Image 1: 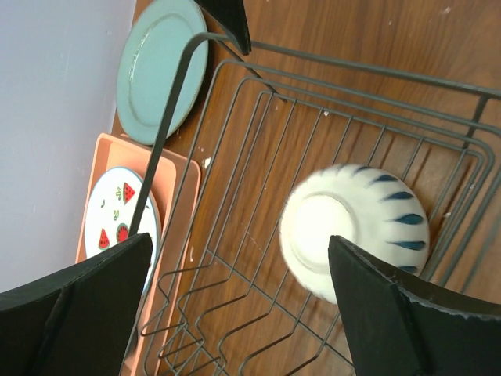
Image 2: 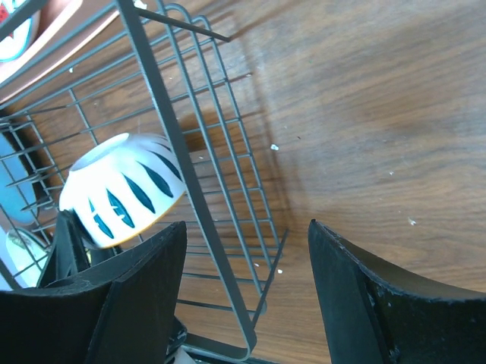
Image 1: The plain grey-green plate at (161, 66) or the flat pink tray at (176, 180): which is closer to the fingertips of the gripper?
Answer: The flat pink tray
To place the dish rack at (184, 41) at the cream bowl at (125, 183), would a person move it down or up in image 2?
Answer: Down
